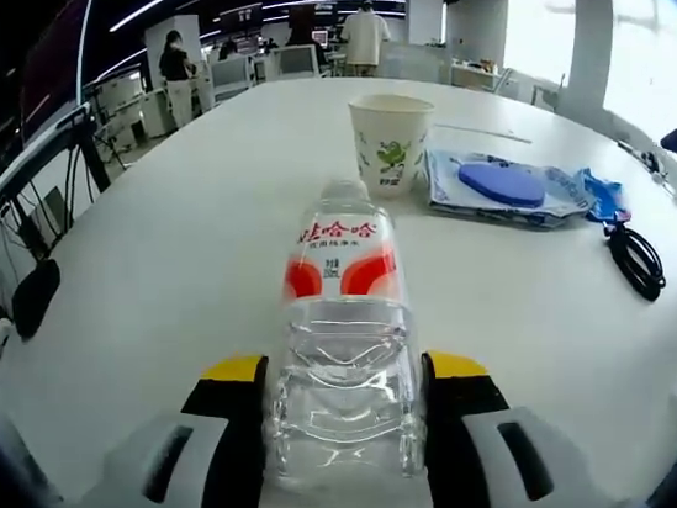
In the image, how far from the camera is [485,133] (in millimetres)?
370

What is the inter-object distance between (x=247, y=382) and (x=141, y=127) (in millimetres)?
4807

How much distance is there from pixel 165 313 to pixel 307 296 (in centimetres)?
12.2

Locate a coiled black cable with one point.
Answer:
(638, 260)

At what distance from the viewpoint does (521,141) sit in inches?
14.34

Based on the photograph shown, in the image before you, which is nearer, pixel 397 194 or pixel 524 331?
pixel 524 331

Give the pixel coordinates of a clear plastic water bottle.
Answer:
(342, 350)

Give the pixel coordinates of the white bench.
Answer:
(165, 270)

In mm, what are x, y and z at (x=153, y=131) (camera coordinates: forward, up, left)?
(2958, 1864, 2914)

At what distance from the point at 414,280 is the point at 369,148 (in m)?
0.108

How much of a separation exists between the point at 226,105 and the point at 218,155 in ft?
1.325

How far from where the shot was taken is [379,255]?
0.101 metres

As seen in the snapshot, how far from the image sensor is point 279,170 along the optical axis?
0.270 meters

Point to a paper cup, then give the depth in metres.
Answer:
(391,144), 0.183 metres

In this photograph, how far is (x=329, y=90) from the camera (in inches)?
23.97

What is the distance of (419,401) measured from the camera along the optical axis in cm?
7.6

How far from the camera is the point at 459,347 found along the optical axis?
12.6cm

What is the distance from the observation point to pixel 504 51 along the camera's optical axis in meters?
2.532

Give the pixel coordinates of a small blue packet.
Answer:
[601, 195]

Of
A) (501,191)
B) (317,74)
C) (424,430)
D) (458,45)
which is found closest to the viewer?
(424,430)

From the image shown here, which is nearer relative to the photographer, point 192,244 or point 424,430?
point 424,430

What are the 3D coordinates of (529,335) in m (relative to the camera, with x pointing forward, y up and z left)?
(0.123, -0.053, -0.118)
